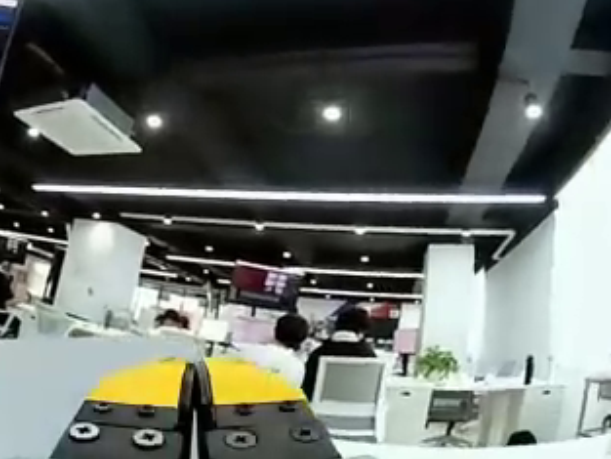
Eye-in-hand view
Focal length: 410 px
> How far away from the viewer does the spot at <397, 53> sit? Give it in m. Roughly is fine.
roughly 2.79m
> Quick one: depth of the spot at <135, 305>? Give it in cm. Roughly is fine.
roughly 516cm
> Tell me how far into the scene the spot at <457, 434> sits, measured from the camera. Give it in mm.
roughly 3840mm
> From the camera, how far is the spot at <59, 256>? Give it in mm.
roughly 4937mm
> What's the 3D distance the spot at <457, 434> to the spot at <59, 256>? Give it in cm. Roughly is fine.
roughly 549cm
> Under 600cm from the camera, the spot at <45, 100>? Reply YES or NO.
YES
